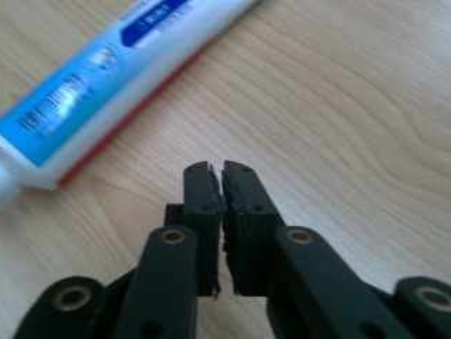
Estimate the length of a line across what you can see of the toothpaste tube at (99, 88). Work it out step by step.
Real size ≈ 3.6 cm
Edges: (71, 58), (128, 118)
Size in the image = sqrt((128 - 71)^2 + (118 - 58)^2) = 83 px
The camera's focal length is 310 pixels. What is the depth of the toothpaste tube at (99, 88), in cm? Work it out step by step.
Distance = focal length * real size / size in the image = 310 * 3.6 / 83 = 13.4 cm
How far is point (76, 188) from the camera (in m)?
0.149
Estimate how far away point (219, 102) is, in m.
0.161
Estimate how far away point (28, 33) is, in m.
0.188
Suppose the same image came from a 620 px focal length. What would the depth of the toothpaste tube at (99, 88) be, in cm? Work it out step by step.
Distance = focal length * real size / size in the image = 620 * 3.6 / 83 = 26.9 cm
